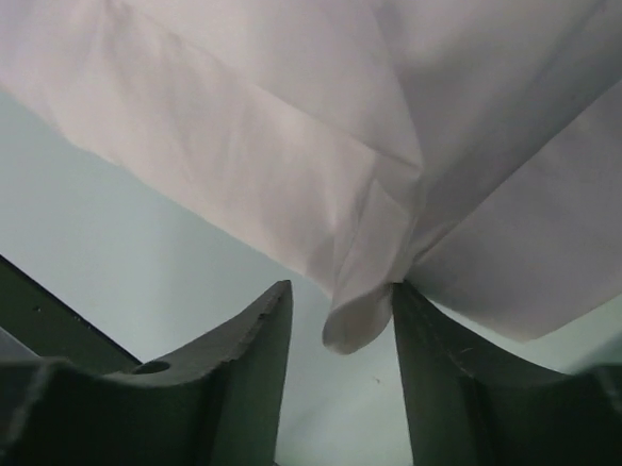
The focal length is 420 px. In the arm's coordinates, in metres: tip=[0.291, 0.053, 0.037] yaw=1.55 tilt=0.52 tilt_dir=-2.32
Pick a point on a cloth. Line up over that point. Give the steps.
Cloth: pixel (467, 140)
Where the gripper would land: (342, 287)
Error right in the picture ≈ 0.035 m
Error up in the picture ≈ 0.055 m
Picture right, in the arm's axes = (cos(yaw), sin(yaw)) = (cos(1.55), sin(1.55)) = (0.021, 1.000)
Picture up, in the arm's axes = (-sin(yaw), cos(yaw)) = (-1.000, 0.021)
Move = error right * picture right + error up * picture up = 0.035 * (0.021, 1.000) + 0.055 * (-1.000, 0.021) = (-0.054, 0.036) m
New position = tip + move = (0.291, 0.053) + (-0.054, 0.036) = (0.237, 0.089) m
Distance to move = sqrt((-0.054)^2 + 0.036^2) = 0.065 m
Lined up before moving (within 0.02 m)? 0.065 >= 0.02, so no
